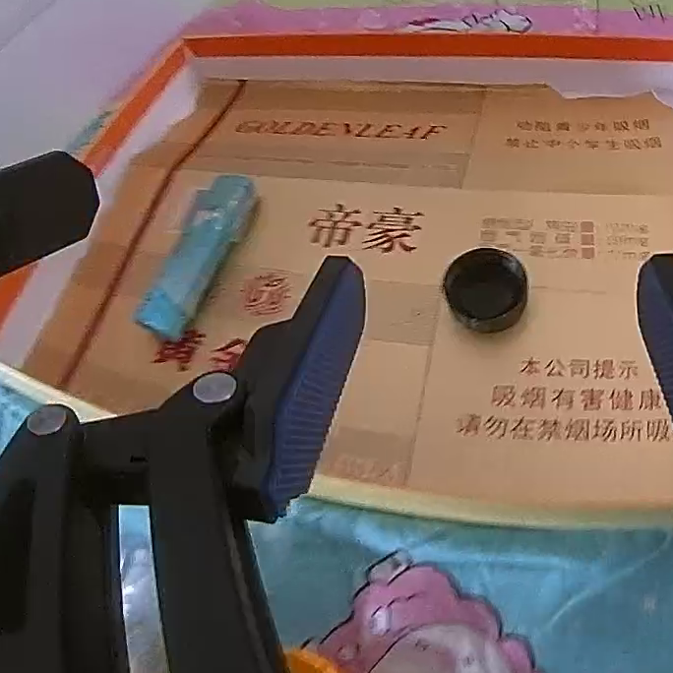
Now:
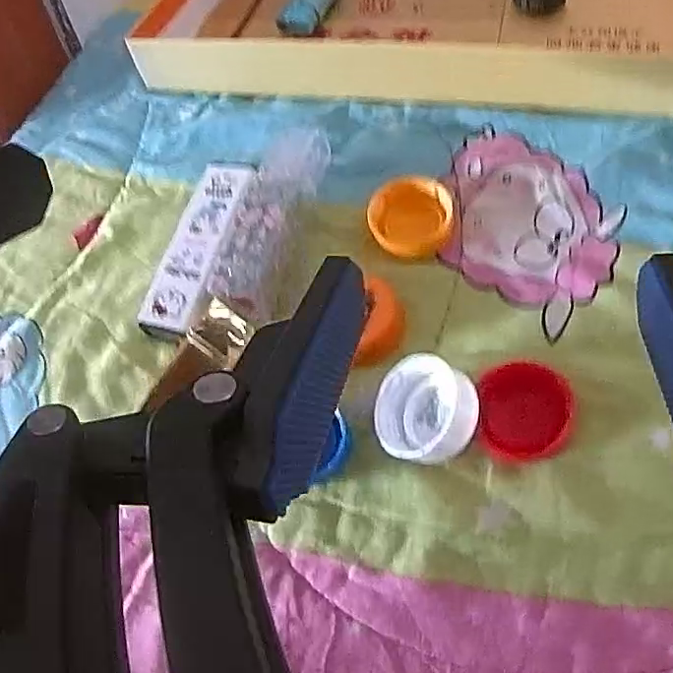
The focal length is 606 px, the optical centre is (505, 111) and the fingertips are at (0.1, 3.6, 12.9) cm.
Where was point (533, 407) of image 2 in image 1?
out of view
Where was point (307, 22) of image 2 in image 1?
[169, 329]
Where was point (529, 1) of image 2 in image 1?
[472, 311]
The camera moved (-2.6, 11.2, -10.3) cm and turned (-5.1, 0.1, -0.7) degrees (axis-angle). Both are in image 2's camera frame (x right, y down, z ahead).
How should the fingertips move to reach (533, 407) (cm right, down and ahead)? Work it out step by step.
Match in image 1: out of view, so can't triangulate
Depth by eye: about 16.5 cm
Right of the camera: about 0.8 cm
Down from the camera: about 8.8 cm
From the fingertips = (right, down, depth) - fingertips = (0.8, 8.8, 16.5) - (0.1, 3.6, 12.9) = (0.7, 5.2, 3.6) cm
Would the fingertips close on that exact spot? no
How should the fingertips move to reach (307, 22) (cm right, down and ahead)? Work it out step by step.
Match in image 1: (169, 329)
Lens distortion: too large to triangulate
Depth by eye: about 30.6 cm
Right of the camera: about -10.5 cm
Down from the camera: about -4.7 cm
From the fingertips = (right, down, depth) - fingertips = (-10.5, -4.7, 30.6) - (0.1, 3.6, 12.9) = (-10.6, -8.3, 17.7) cm
Would the fingertips close on that exact spot? no
